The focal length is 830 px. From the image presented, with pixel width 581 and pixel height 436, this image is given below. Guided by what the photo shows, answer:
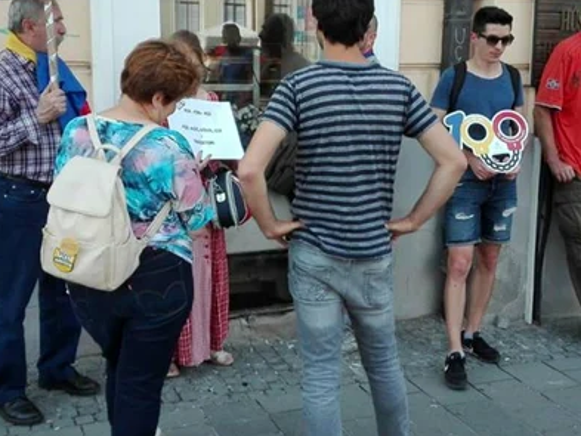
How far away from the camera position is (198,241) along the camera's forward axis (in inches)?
167

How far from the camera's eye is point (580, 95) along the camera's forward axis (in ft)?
15.2

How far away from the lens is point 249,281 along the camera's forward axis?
5.15 metres

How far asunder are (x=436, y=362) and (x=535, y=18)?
2.16 meters

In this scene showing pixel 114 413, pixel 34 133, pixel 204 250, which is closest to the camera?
pixel 114 413

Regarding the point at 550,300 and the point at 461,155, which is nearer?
the point at 461,155

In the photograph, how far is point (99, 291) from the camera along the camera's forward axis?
109 inches

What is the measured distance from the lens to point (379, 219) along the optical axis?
2.94 meters

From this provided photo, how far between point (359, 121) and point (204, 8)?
8.26ft

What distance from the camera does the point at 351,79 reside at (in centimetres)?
282

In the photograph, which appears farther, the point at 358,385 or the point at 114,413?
the point at 358,385

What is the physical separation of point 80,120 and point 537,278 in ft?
11.3

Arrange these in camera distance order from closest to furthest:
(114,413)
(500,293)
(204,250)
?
1. (114,413)
2. (204,250)
3. (500,293)

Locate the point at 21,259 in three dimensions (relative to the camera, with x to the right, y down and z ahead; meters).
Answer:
(-1.21, 0.18, 3.75)

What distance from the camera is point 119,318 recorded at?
9.15ft

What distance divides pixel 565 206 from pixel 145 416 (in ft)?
9.83

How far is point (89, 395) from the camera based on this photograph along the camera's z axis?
4.11m

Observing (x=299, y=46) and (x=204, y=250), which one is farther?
(x=299, y=46)

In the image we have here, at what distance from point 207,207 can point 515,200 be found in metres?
2.22

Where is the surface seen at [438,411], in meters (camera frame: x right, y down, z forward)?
(0.71, 0.92, 4.03)

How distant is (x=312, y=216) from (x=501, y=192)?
74.4 inches

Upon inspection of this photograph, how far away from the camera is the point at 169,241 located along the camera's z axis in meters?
2.80

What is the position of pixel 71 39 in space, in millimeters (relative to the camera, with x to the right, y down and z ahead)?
(-1142, -933, 4292)
